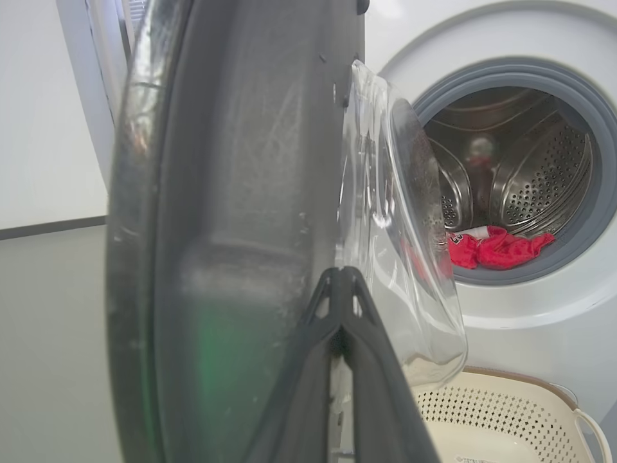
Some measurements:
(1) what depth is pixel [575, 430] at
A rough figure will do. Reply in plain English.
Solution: In this image, the depth of pixel [575, 430] is roughly 45 cm.
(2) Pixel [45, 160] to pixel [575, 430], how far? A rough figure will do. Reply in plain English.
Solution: distance from pixel [45, 160] to pixel [575, 430] is roughly 192 cm
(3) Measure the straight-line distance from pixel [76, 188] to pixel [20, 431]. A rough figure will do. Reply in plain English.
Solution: In the real scene, pixel [76, 188] and pixel [20, 431] are separated by 113 cm, point to point.
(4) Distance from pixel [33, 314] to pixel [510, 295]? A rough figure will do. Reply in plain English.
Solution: The straight-line distance between pixel [510, 295] and pixel [33, 314] is 129 cm.
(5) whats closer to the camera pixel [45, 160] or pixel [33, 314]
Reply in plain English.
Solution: From the camera's viewpoint, the closer of pixel [45, 160] and pixel [33, 314] is pixel [33, 314].
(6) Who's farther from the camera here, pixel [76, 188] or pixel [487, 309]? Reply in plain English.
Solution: Of pixel [76, 188] and pixel [487, 309], the one with the larger depth is pixel [76, 188].
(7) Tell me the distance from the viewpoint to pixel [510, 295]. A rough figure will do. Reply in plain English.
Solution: Judging by eye, pixel [510, 295] is 50 cm from the camera.
